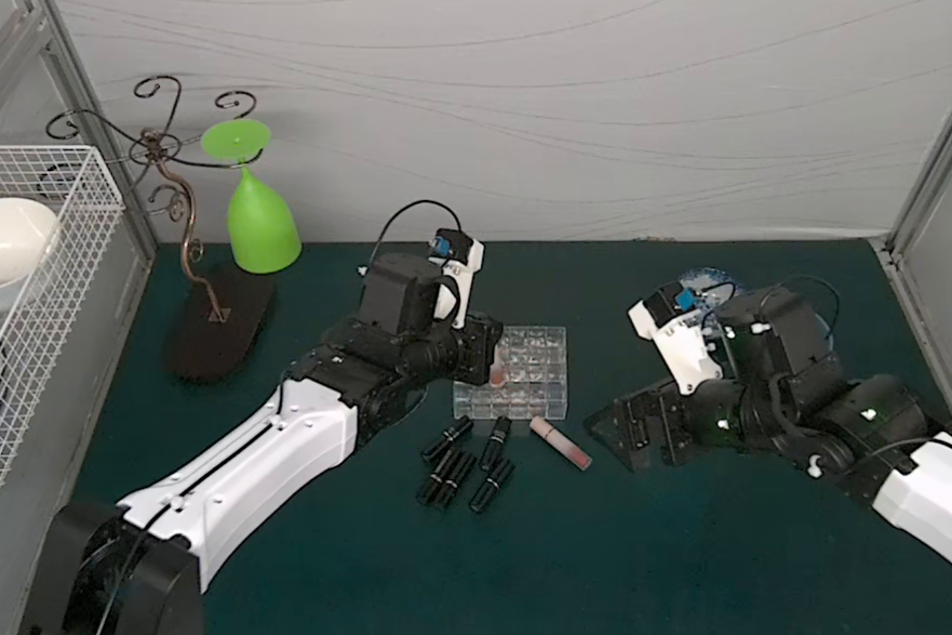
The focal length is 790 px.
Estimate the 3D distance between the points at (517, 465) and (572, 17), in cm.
56.3
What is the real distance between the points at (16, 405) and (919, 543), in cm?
68.3
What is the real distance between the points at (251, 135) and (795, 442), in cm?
65.4
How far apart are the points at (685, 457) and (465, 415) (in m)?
0.408
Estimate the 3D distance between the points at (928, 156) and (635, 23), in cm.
50.5
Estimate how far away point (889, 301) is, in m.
1.187
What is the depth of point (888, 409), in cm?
53.4
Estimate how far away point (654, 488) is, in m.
0.969
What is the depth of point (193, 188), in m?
0.977
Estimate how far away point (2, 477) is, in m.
0.618
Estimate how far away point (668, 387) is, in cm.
66.2
